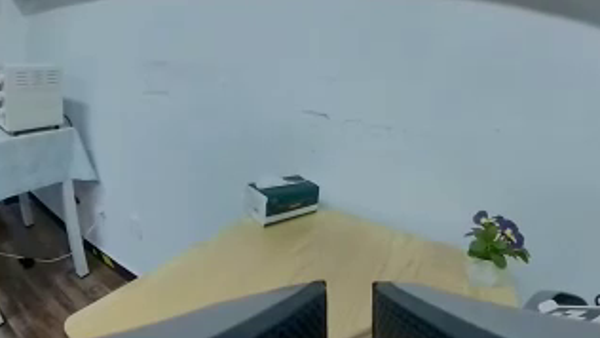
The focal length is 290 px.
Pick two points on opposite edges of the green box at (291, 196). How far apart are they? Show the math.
Real size ~ 16.6 cm
Edge pixels: (248, 205), (317, 192)
Size in the image = sqrt((317 - 248)**2 + (205 - 192)**2) = 70 px
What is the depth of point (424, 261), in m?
0.581
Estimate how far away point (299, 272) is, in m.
0.480
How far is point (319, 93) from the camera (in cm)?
71.8
